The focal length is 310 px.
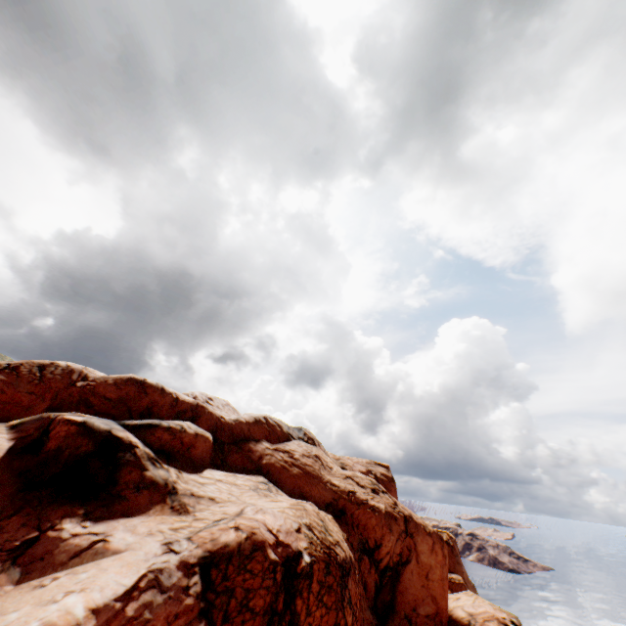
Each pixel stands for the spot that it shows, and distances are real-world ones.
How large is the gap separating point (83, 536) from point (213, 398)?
26093mm

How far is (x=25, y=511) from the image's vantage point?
48.6 feet

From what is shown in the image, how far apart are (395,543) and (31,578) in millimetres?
25897

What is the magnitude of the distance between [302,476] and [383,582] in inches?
398

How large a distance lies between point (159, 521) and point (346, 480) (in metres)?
19.5

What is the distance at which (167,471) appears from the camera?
1970cm

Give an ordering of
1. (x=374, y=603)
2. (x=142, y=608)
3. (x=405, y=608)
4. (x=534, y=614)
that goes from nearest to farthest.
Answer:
1. (x=142, y=608)
2. (x=374, y=603)
3. (x=405, y=608)
4. (x=534, y=614)

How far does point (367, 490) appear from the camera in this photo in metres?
31.2

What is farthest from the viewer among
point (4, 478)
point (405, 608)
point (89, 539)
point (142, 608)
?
point (405, 608)

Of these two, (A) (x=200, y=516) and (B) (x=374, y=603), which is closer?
(A) (x=200, y=516)

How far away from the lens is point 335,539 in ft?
60.5

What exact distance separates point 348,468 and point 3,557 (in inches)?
1221

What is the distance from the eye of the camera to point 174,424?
23.9 metres

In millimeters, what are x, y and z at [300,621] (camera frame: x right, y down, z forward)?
(-545, 13749, 13945)

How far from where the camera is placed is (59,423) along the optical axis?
61.2 ft

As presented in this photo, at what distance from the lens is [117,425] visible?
69.8ft

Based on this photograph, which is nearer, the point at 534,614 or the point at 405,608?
the point at 405,608

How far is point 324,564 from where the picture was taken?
15.5 m

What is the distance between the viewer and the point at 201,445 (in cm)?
2464

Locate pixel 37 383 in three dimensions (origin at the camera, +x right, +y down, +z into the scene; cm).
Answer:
(-2091, 538, 2377)

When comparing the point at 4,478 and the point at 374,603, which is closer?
the point at 4,478

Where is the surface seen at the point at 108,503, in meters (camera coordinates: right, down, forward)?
(-10.82, 10.05, 16.53)

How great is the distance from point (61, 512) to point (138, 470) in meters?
3.82
